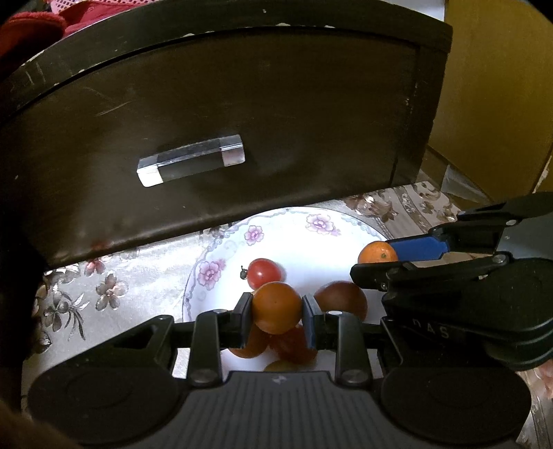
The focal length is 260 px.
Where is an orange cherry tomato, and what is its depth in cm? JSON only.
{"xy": [277, 307], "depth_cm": 13.2}
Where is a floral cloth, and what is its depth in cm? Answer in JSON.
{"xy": [104, 287], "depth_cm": 22.0}
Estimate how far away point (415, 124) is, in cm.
23.6
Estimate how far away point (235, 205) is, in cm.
25.5
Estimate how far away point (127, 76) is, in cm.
13.4
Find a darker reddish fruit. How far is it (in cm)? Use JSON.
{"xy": [342, 299], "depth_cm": 16.8}
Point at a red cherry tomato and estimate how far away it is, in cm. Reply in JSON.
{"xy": [264, 273], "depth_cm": 20.1}
